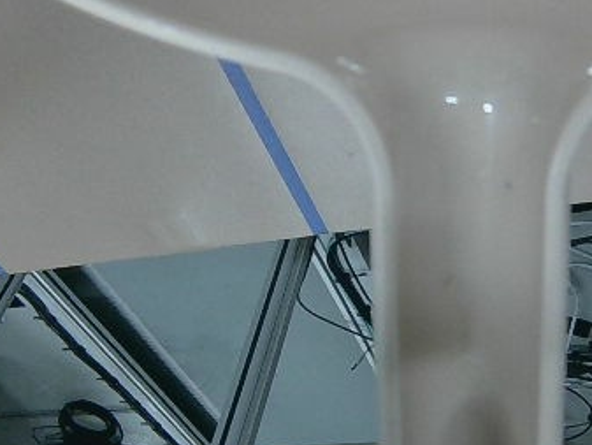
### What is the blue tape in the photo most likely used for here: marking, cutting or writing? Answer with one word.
Marking

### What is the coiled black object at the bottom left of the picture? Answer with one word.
Cable

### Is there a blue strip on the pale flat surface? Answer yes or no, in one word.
Yes

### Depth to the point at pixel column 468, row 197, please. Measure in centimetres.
13.3 centimeters from the camera.

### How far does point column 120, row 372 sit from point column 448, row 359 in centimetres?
Straight line: 214.6 centimeters.

